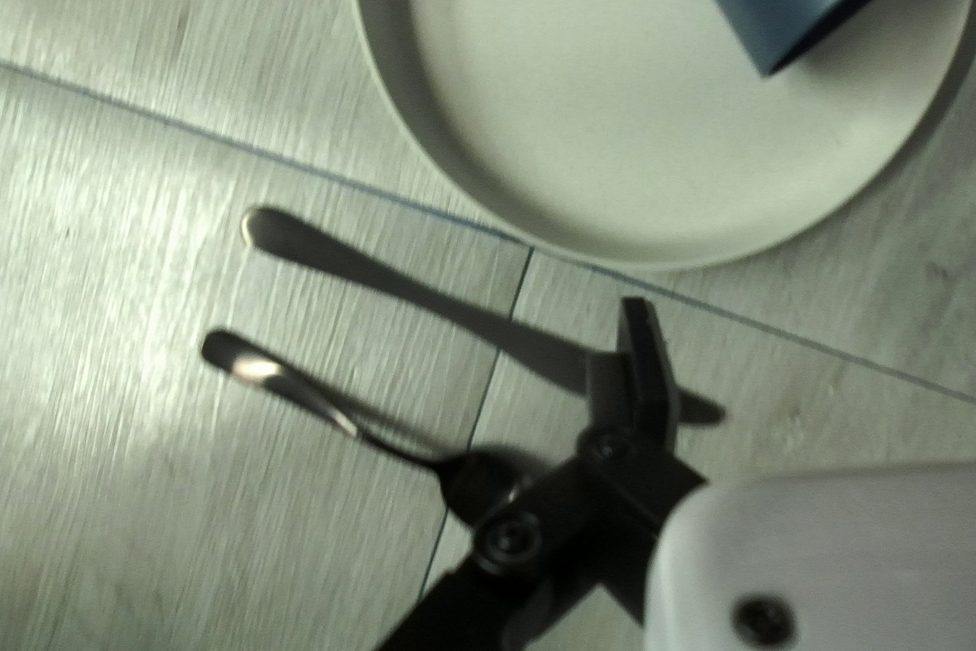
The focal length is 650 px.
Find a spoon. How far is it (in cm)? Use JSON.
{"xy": [479, 480], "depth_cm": 30.5}
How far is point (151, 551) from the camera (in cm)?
33.3
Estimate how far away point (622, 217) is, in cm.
29.0
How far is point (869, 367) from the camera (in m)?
0.300
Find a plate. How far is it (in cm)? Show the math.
Position in the image: (652, 159)
Edges: (410, 135), (909, 135)
Apparent size = 909 - 410 = 499 px
True size: about 20.5 cm
Distance = focal length * true size / apparent size = 650 * 20.5 / 499 = 26.7 cm
